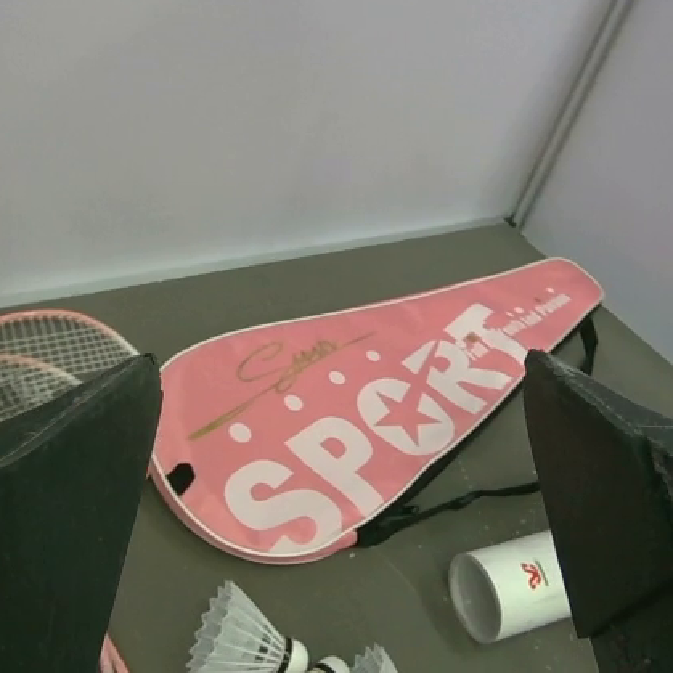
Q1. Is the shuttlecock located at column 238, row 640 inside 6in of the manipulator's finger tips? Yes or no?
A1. No

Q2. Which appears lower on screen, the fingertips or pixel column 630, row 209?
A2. The fingertips

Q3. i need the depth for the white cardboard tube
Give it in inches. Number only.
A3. 18.6

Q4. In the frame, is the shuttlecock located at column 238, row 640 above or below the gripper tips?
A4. Below

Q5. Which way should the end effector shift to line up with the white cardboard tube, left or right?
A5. right

